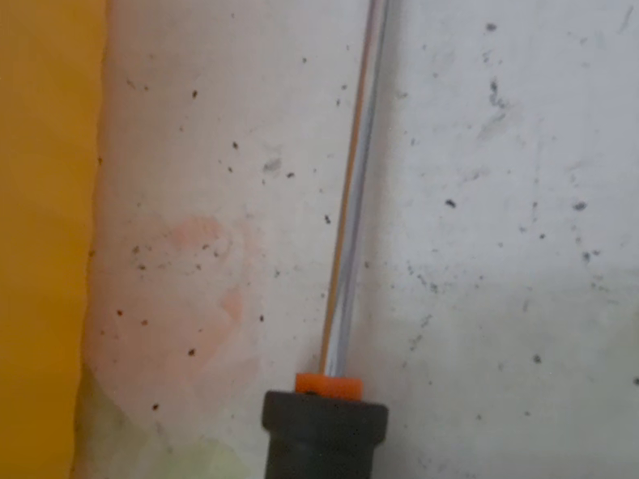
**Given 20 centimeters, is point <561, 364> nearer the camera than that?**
yes

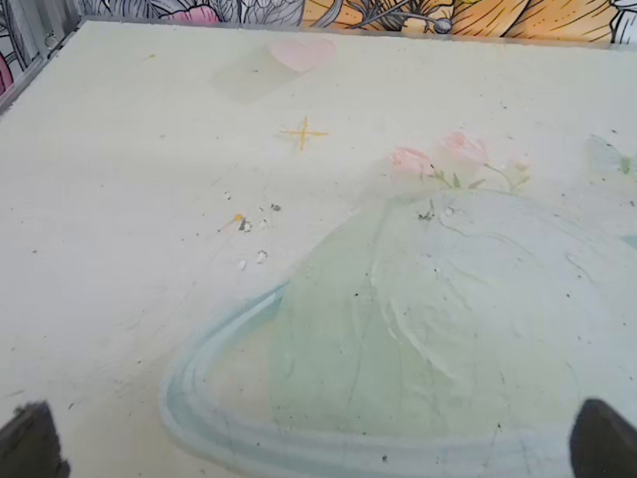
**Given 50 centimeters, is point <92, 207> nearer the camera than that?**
yes

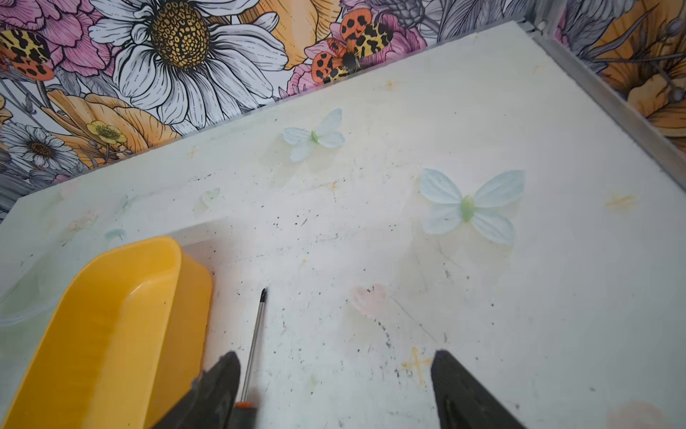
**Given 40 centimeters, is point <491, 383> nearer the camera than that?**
yes

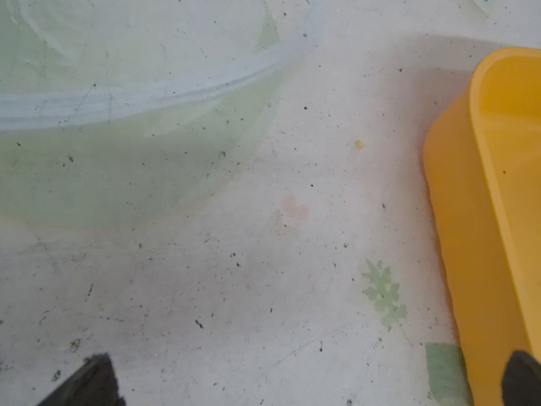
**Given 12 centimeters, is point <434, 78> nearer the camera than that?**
no

